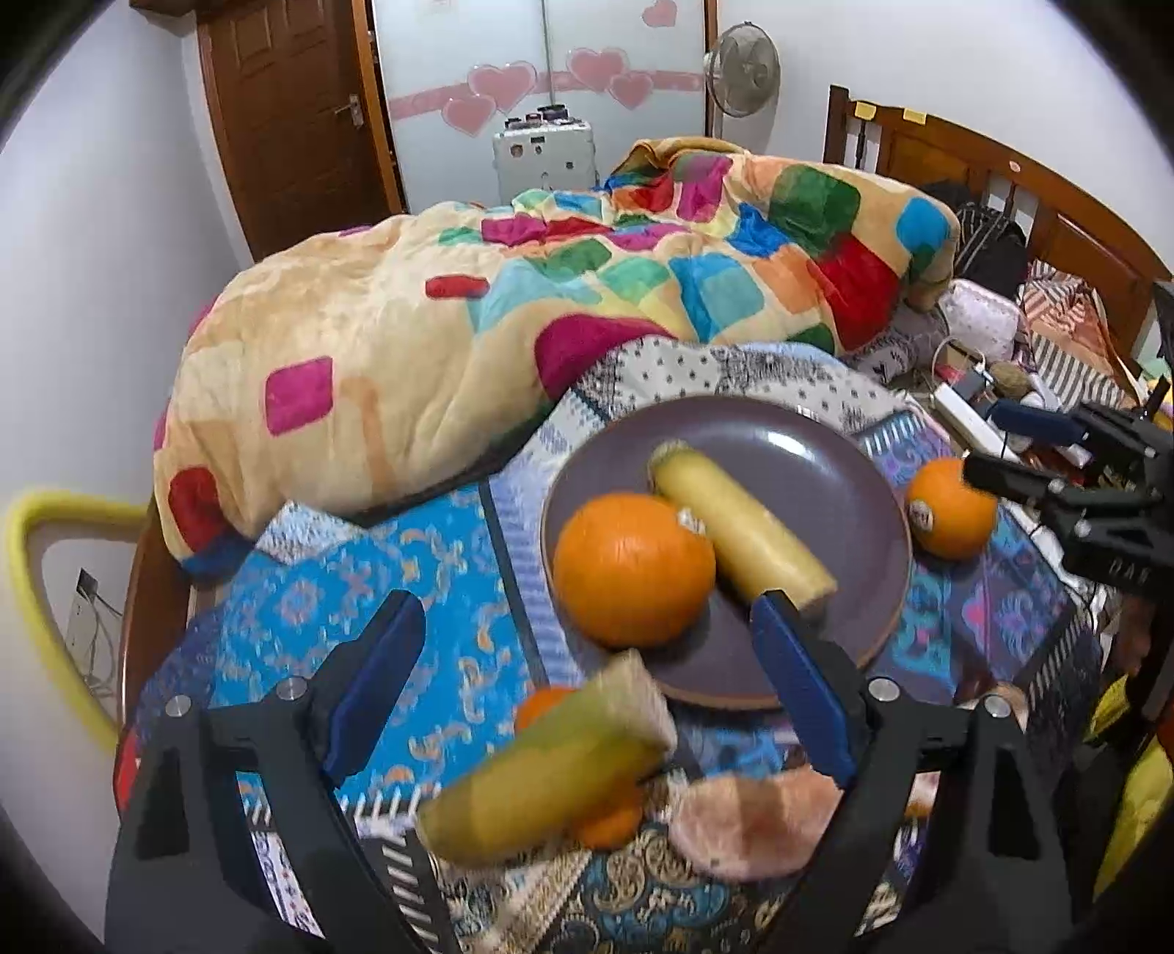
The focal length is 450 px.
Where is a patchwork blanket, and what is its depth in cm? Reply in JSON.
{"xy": [360, 365], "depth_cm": 41.9}
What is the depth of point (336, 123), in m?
1.491
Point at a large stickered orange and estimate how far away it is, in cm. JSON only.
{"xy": [633, 574], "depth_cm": 15.8}
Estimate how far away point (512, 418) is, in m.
0.411
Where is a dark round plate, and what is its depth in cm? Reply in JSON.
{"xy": [817, 481], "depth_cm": 24.0}
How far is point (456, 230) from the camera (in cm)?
71.3
